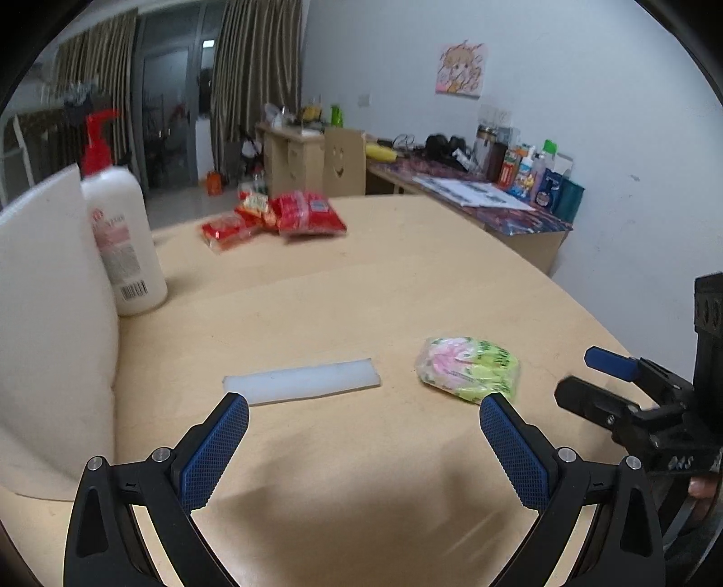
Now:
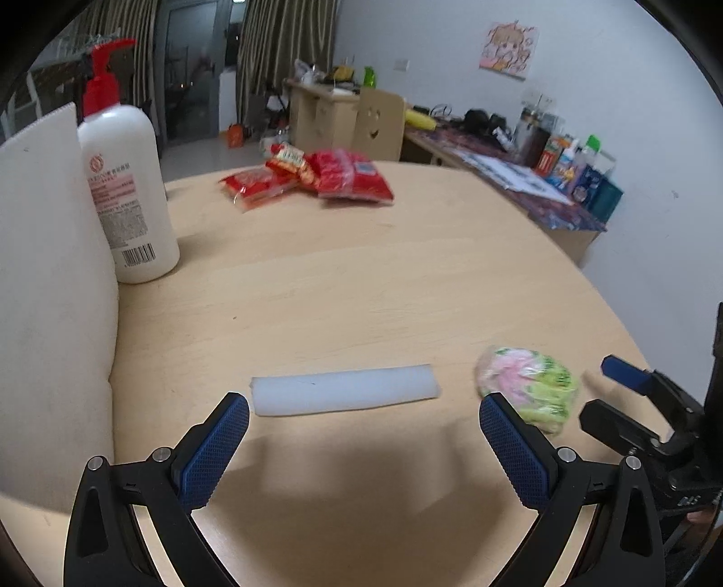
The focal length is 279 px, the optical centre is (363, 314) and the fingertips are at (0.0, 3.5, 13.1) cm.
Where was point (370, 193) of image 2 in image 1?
[324, 227]
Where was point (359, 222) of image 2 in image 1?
[317, 253]
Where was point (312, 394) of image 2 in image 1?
[272, 387]
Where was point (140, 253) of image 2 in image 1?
[135, 289]
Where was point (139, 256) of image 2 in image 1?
[134, 291]
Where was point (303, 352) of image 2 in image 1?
[267, 357]
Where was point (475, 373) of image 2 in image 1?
[416, 363]
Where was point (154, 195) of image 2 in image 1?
[144, 241]
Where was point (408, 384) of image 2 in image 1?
[353, 375]
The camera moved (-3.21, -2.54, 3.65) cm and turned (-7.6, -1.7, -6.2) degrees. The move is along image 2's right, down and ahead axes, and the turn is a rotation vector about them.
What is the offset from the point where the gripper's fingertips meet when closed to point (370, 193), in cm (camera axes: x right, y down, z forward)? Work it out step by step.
Match in image 1: (324, 227)
Lens distortion: too large to triangulate
Depth ~ 28.7 cm
Right of the camera ~ 0.7 cm
Down from the camera ~ -13.4 cm
From the fingertips = (right, down, depth) - fingertips = (0.7, -13.4, 28.7) - (0.0, 3.5, 13.1) = (0.7, -16.9, 15.6) cm
Would closing now pinch that exact spot? no
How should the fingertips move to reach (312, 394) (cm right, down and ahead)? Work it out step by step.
Match in image 1: (272, 387)
Lens distortion: small
Corrected for the turn = (272, 387) rotated by (7.6, 1.7, 6.2) degrees = (278, 339)
Shift in y = 339 - 394 = -55 px
Pixels from centre = 339 - 314 = 25 px
Depth = (focal length * move down - pixels from centre * move ahead) / shift = (279 * (-2.54) - 25 * 3.65) / (-55) = (-708.66 - 91.25) / (-55) = -799.91 / (-55) = 14.5 cm
Right of the camera ~ -2.8 cm
Down from the camera ~ 4.4 cm
From the fingertips = (right, down, depth) - fingertips = (-2.8, 4.4, 14.5) - (0.0, 3.5, 13.1) = (-2.8, 0.9, 1.4) cm
Would closing now pinch that exact spot? maybe
